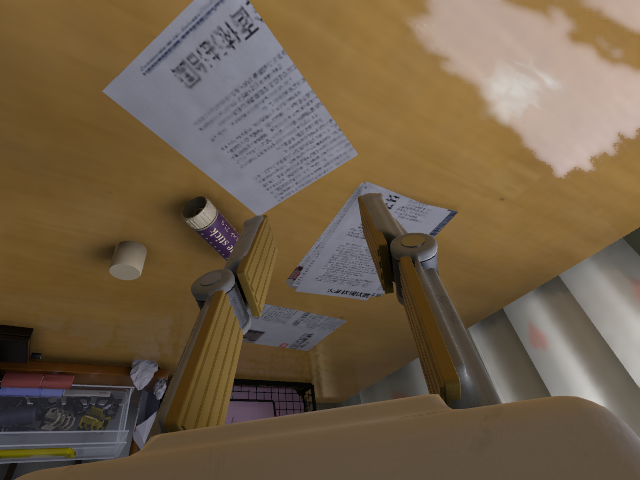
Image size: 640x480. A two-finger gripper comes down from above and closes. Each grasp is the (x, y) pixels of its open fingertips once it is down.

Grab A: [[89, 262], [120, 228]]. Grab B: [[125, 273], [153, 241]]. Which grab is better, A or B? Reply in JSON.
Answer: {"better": "B", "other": "slips"}

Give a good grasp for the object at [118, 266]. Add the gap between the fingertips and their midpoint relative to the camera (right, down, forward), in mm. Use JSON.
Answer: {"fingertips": [[100, 248], [157, 260]], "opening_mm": 47, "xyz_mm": [-173, 14, 307]}

